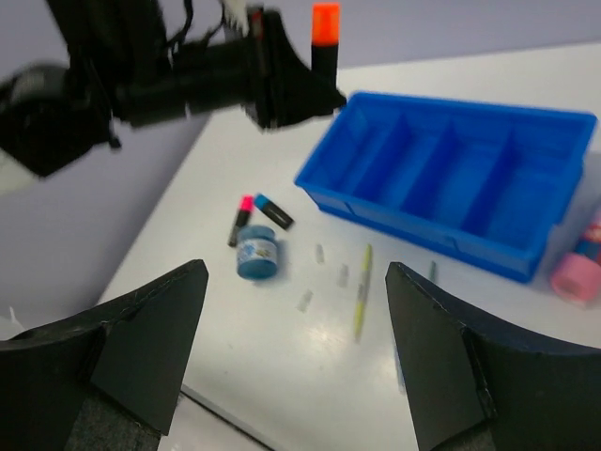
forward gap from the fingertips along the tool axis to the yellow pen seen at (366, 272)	20.8 cm
